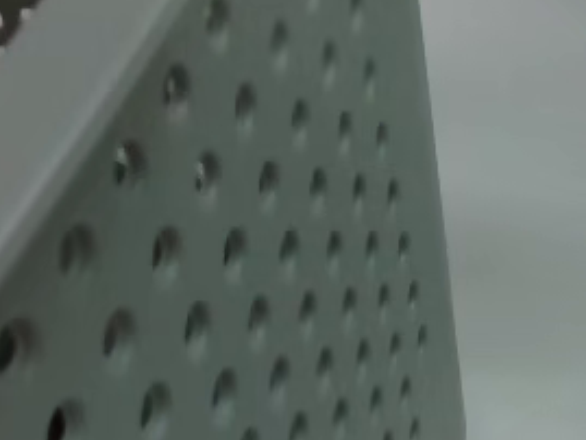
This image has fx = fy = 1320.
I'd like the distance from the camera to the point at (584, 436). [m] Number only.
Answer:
0.251
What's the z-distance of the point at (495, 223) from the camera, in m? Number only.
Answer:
0.297
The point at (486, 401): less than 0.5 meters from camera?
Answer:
Yes.
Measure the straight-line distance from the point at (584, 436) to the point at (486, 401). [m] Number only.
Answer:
0.021
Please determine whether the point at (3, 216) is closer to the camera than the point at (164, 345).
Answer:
Yes.
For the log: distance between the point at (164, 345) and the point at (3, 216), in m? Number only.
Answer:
0.039
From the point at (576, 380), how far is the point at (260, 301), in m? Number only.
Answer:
0.135
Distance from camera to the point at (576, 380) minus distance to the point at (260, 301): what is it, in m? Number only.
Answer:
0.118
